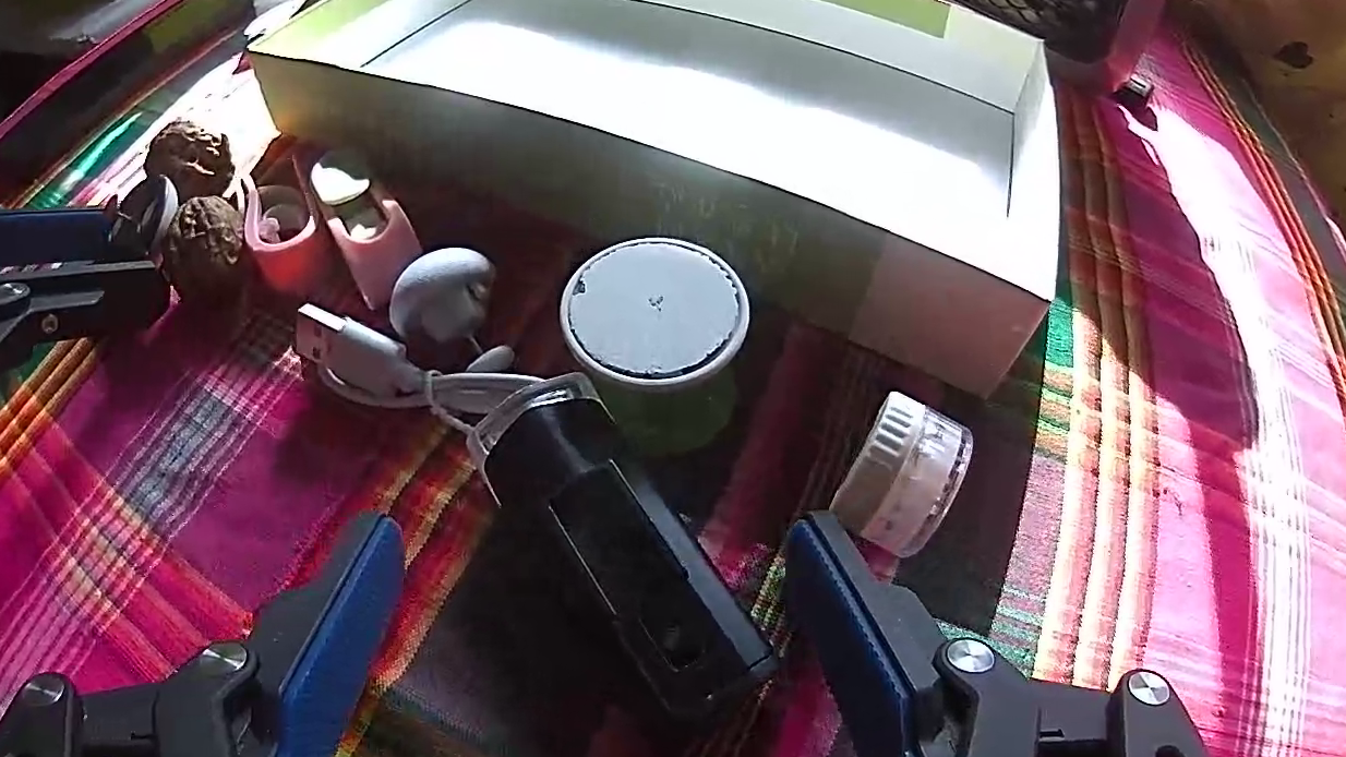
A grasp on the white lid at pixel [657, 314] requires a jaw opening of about 0.034 meters.
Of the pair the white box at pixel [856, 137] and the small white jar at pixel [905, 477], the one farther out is the white box.
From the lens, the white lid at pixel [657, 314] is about 0.118 meters away.
